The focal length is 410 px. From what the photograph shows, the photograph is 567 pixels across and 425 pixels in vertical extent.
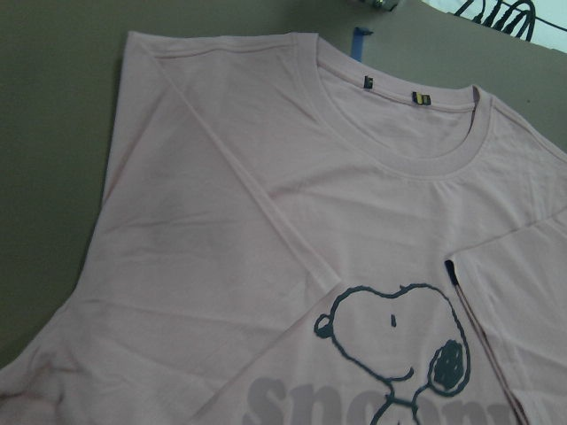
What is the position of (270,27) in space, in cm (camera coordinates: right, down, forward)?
(-1.1, -15.4, 33.9)

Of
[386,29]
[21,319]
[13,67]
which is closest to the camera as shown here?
[21,319]

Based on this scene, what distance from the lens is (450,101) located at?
1.223 ft

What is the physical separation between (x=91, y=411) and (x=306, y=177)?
200 mm

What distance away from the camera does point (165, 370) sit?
0.241 m

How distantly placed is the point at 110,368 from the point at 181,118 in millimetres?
168

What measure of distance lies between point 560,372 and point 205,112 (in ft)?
1.099

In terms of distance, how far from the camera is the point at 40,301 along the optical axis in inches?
9.25

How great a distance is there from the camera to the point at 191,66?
0.307 metres

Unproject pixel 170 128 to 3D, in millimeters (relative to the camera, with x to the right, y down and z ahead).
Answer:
(-79, -60, 287)

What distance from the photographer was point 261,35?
333 millimetres

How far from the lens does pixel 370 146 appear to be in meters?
0.333

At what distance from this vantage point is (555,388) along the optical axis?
313mm

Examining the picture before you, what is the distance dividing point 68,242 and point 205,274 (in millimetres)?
84

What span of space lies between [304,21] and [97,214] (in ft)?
0.760

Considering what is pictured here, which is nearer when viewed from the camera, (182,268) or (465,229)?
(182,268)

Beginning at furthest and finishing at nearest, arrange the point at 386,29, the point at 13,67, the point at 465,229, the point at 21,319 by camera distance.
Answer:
the point at 386,29, the point at 465,229, the point at 13,67, the point at 21,319

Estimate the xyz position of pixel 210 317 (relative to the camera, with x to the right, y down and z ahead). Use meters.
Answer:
(-0.046, 0.064, 0.258)

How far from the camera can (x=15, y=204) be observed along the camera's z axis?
9.68 inches

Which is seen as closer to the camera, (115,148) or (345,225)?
(115,148)

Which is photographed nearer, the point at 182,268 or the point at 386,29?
the point at 182,268

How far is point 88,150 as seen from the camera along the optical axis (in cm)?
26.8

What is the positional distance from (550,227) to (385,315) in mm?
187
